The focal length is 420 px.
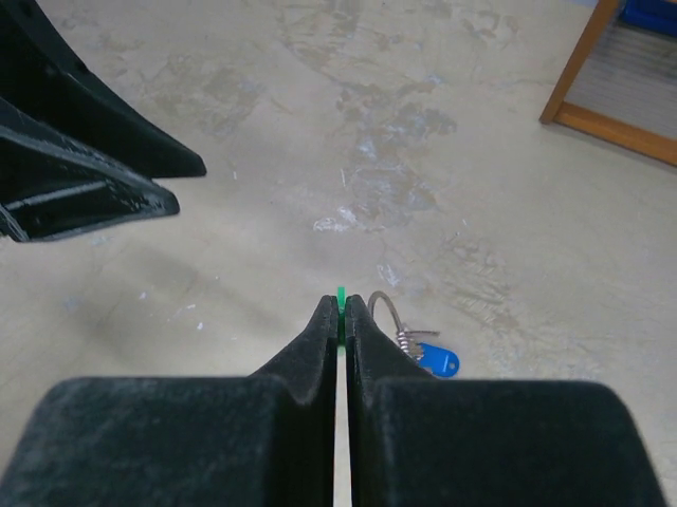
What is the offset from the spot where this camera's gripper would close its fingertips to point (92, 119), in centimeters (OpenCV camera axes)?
(-13.9, -9.3, 7.7)

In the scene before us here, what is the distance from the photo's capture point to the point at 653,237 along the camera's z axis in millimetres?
346

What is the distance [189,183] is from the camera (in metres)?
0.438

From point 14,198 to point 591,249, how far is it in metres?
0.402

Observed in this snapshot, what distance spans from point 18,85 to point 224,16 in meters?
0.356

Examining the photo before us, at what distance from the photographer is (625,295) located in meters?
0.337

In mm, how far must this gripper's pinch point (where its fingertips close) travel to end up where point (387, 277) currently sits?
228

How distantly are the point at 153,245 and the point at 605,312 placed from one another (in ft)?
1.383

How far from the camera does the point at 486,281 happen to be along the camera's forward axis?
35.9 cm

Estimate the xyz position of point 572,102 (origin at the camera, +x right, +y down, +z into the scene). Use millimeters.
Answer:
(217, -149, 393)

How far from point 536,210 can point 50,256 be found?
494 millimetres

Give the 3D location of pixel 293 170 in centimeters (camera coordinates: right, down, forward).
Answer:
(-5.3, -9.0, 42.1)

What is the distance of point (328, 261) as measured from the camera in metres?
0.388

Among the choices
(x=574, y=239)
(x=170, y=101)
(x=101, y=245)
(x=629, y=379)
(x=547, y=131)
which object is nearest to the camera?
(x=629, y=379)

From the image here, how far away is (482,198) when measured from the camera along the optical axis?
0.380m

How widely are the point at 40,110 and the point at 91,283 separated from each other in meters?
0.246

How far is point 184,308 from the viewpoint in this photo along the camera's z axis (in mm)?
397

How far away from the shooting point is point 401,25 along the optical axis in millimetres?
452

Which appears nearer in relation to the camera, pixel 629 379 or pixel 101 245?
pixel 629 379

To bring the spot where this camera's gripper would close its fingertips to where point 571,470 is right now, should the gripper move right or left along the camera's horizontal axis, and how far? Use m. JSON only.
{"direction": "right", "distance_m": 0.018}

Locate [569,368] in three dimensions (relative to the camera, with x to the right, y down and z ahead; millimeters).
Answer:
(179, 87, 328)

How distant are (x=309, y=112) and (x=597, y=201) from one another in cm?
29.0

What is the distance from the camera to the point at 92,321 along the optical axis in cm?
41.0

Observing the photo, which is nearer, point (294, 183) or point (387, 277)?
point (387, 277)

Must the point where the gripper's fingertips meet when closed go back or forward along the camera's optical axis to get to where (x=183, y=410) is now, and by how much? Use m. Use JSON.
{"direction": "back", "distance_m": 0.117}

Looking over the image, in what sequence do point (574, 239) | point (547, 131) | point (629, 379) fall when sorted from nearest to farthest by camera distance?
1. point (629, 379)
2. point (574, 239)
3. point (547, 131)

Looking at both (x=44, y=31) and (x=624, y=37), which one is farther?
(x=624, y=37)
